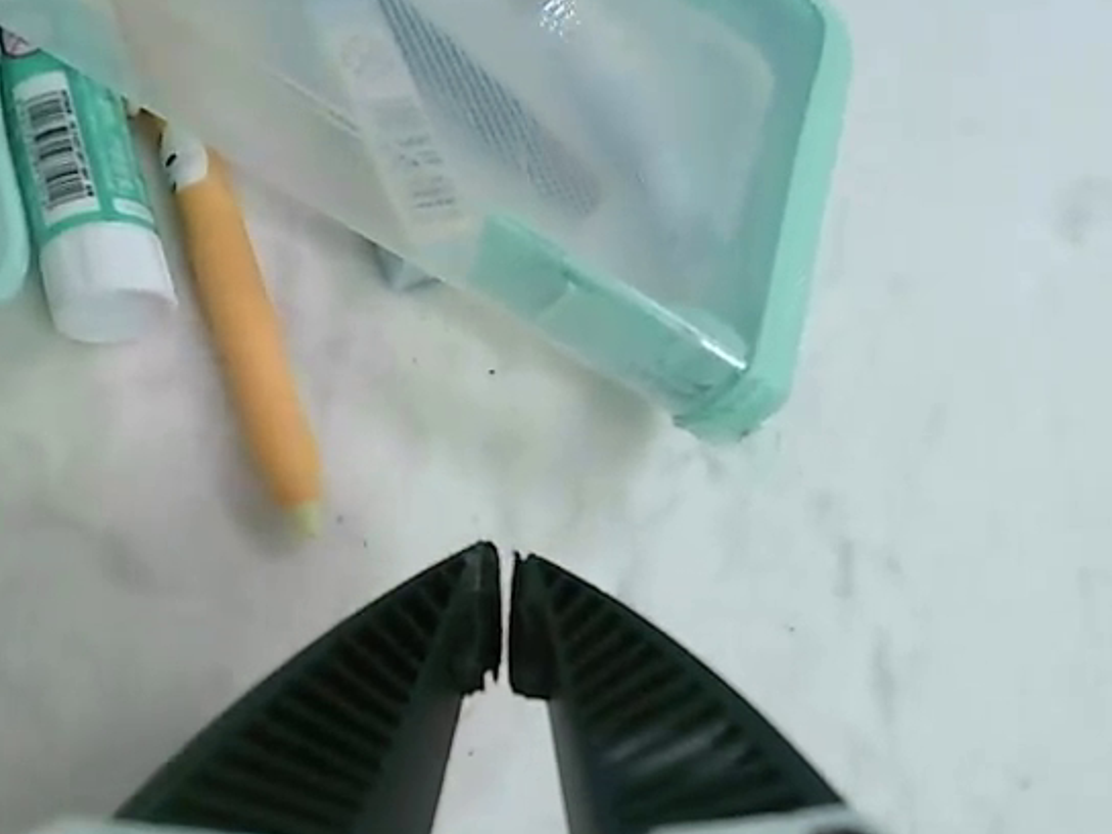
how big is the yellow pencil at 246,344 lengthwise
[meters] ~0.076 meters
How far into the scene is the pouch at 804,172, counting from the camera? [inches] ~7.3 inches
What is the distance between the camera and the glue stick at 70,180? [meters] ~0.148 meters
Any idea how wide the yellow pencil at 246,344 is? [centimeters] ~1.2 centimeters
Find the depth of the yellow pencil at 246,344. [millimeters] ~160 millimeters
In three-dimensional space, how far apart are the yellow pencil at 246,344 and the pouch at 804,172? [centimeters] ~11.3 centimeters
